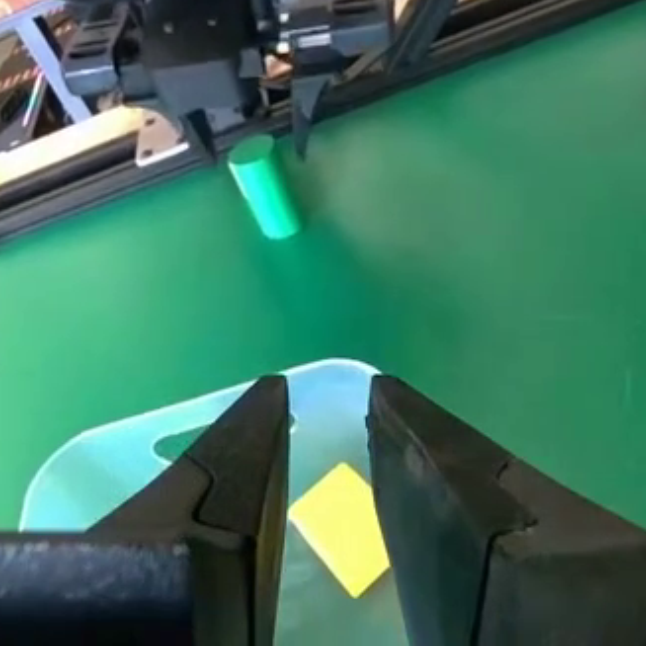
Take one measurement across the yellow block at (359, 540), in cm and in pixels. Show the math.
Actual size ≈ 3.9 cm
Endpoints: (315, 485), (384, 571)
Apparent size = √((384 − 315)² + (571 − 485)²) = 110 px
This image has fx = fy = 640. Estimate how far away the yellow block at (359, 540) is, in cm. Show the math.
Depth = focal length × actual size ÷ apparent size = 640 × 3.9 ÷ 110 = 22.7 cm
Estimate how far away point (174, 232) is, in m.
0.46
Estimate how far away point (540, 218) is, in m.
0.35
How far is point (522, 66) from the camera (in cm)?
45.2
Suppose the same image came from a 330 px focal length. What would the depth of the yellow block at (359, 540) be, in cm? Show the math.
Depth = focal length × actual size ÷ apparent size = 330 × 3.9 ÷ 110 = 11.7 cm
